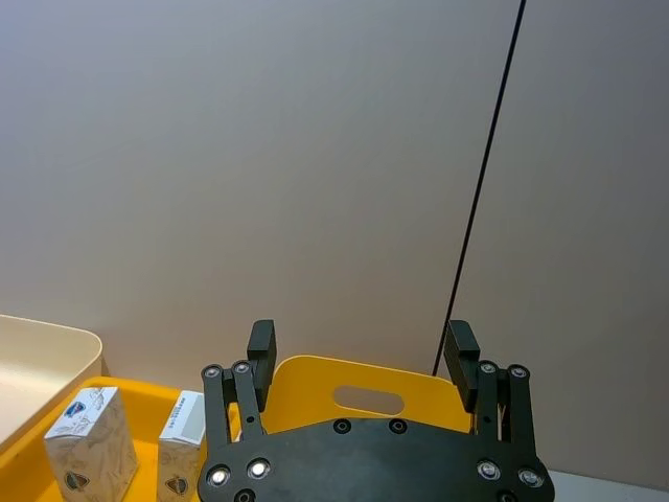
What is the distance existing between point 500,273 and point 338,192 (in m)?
0.18

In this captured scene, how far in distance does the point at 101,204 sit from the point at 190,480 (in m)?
0.30

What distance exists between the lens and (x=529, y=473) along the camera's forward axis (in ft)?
0.35

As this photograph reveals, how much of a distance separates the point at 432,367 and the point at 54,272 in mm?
459

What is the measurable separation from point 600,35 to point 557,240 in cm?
18.0

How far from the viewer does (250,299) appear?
46.6cm

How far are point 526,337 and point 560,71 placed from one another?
0.867ft

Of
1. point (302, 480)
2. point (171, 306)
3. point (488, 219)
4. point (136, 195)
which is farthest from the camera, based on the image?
point (171, 306)

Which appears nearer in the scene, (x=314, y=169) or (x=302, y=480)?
(x=302, y=480)

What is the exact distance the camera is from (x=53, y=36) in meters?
0.40

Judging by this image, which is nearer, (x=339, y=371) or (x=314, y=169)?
(x=314, y=169)

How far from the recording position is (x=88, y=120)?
1.380ft

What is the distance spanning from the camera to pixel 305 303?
0.46 meters

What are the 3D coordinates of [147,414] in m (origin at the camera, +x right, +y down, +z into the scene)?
(-0.203, 0.176, 0.439)

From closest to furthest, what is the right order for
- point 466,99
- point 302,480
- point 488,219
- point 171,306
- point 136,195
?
point 302,480 < point 466,99 < point 488,219 < point 136,195 < point 171,306

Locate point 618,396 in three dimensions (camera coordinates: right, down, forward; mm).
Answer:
(315, 163, 454)

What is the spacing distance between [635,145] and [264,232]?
0.36m

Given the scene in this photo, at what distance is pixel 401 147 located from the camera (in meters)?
0.39

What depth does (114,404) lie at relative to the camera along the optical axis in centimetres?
37.5

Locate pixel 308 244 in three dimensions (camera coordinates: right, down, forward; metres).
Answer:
(-0.029, -0.007, 0.436)

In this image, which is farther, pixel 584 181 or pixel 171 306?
pixel 171 306

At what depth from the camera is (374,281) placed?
441 mm

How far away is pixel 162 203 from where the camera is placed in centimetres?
44.1
